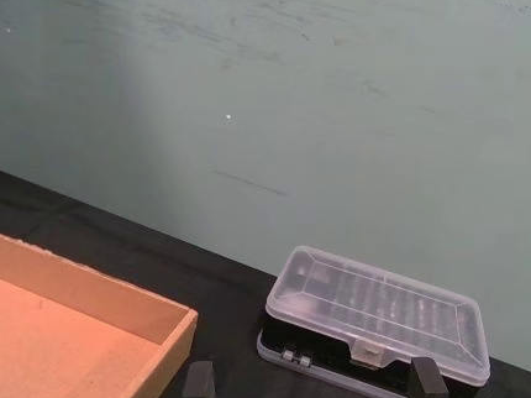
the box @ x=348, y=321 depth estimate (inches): 13
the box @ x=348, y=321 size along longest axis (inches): 6
